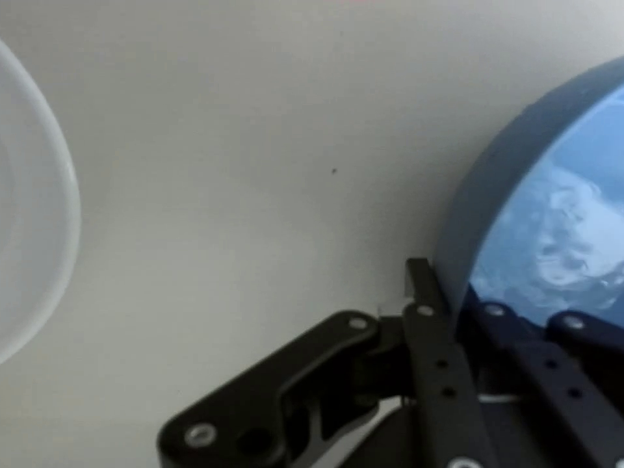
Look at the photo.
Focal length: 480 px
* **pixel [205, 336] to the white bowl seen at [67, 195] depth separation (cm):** 4.1
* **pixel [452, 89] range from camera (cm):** 18.3
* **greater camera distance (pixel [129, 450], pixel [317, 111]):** pixel [129, 450]
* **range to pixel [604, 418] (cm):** 7.7
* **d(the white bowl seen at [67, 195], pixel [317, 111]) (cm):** 9.0
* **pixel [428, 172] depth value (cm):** 19.3
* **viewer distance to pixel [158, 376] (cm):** 20.6
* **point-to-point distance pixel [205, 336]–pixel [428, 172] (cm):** 11.5
